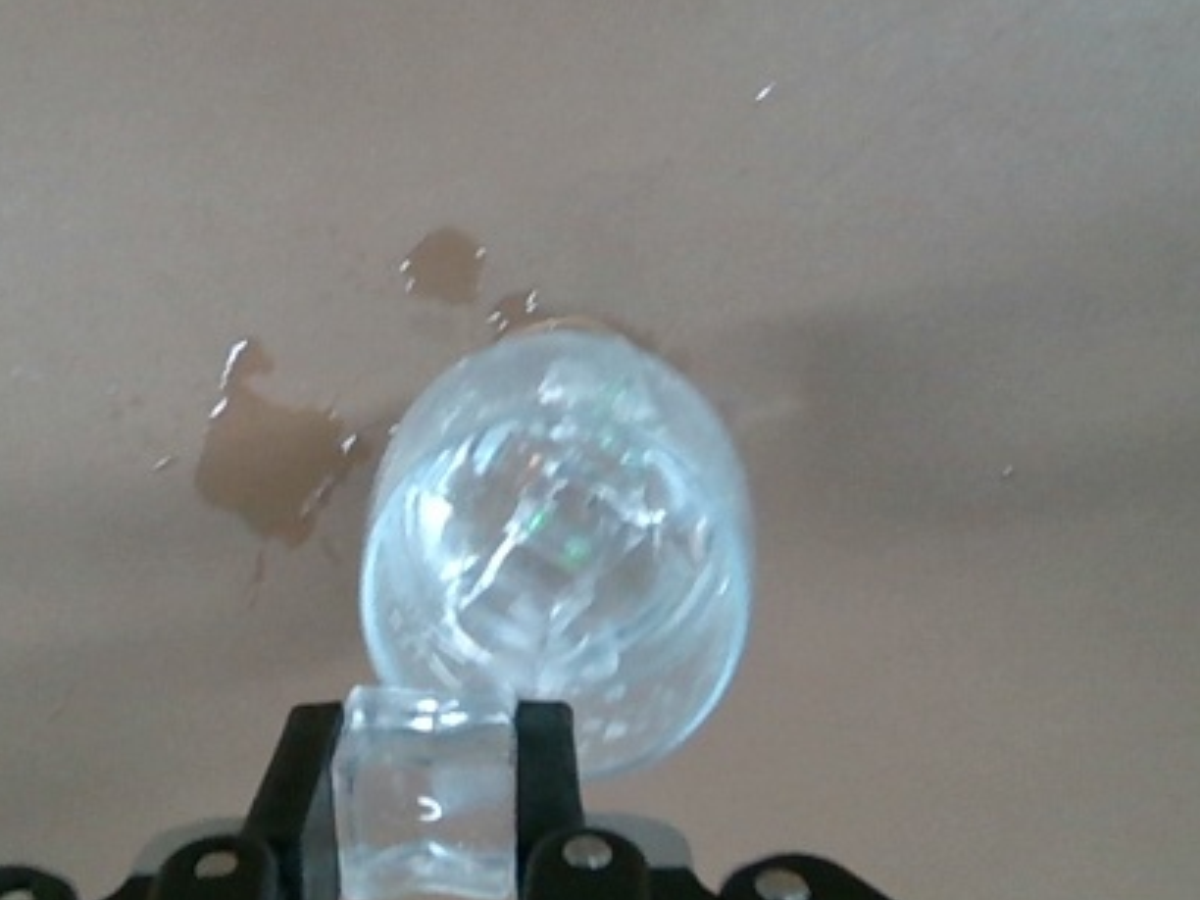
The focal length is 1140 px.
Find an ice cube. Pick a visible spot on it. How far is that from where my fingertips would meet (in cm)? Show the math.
Where the fingertips would meet: pixel (428, 766), depth ≈ 16.4 cm
Ice cube: pixel (430, 798), depth ≈ 14.8 cm
Ahead = object depth - fingertip depth = 14.8 - 16.4 = -1.6 cm
Right of the fingertips ≈ 0.1 cm
Down from the fingertips ≈ -0.1 cm
Straight-line distance = √(ahead² + right² + down²) = √((-1.6)² + 0.1² + (-0.1)²) = 1.6 cm
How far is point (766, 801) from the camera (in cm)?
39.1
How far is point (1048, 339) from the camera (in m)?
0.37
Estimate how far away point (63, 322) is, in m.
0.40
